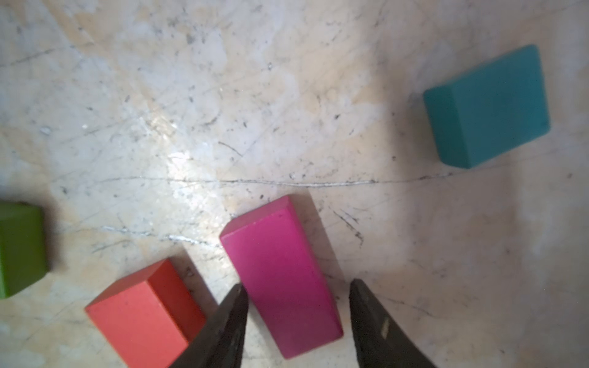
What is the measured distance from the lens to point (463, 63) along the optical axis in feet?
0.28

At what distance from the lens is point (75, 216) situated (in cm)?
8.9

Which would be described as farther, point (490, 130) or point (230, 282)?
point (230, 282)

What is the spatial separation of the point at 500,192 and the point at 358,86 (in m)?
0.08

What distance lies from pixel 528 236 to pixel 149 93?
0.18m

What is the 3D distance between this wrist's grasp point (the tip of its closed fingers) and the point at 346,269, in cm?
2.7

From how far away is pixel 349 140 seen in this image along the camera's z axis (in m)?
0.09

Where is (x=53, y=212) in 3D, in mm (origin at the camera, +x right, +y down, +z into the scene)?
(-103, 12, 88)

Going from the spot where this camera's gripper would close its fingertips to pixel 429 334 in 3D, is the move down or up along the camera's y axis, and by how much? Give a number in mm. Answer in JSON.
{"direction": "down", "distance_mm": 24}

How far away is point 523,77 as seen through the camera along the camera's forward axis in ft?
0.23

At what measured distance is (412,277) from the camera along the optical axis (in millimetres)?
102

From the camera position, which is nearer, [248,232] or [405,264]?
[248,232]

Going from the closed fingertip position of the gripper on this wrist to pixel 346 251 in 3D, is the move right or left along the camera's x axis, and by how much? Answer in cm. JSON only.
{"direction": "right", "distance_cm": 2.4}

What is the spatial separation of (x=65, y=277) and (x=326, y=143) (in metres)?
0.13

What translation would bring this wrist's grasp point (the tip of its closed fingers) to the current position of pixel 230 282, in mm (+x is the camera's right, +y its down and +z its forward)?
(-31, -6, 3)

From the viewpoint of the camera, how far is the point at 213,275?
3.81 inches

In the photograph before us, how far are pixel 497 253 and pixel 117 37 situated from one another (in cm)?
18.6

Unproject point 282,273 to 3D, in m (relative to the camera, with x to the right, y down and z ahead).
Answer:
(-0.005, 0.032, 0.078)

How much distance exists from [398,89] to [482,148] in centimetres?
3.7

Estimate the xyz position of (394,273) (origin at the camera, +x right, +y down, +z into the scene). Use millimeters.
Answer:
(49, 42, 101)

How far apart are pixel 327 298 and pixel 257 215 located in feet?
0.14

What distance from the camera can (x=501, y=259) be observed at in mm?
102

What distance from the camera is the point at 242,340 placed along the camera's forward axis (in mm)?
89

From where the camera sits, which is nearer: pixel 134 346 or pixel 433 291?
pixel 134 346

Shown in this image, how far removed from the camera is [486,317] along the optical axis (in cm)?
10.8
